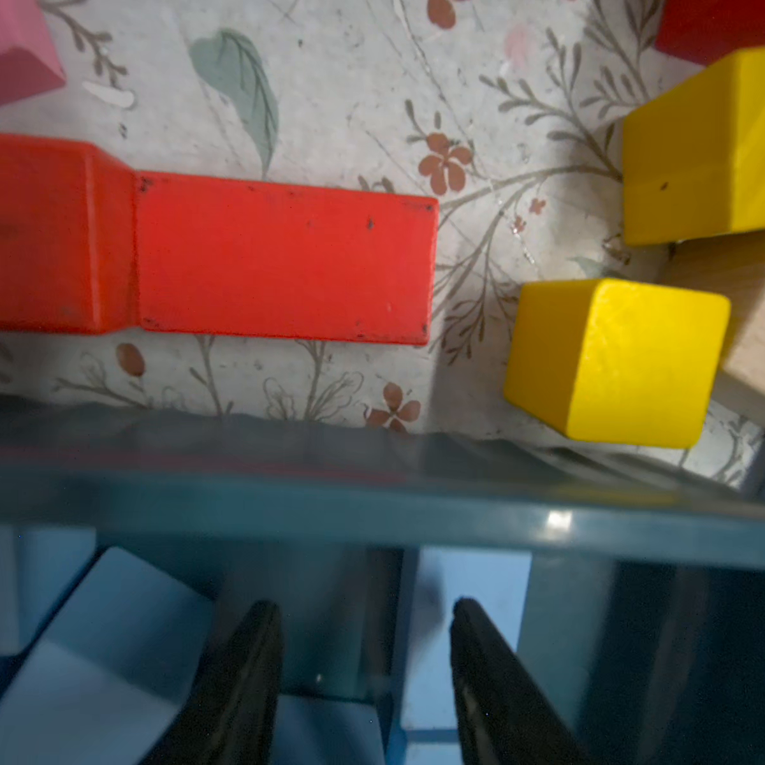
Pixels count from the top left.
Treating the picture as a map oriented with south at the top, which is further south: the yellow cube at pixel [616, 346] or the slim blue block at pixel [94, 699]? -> the yellow cube
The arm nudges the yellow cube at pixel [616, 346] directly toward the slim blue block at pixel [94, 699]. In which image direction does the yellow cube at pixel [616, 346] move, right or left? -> left
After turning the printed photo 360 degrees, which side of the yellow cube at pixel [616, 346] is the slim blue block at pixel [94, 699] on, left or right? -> left
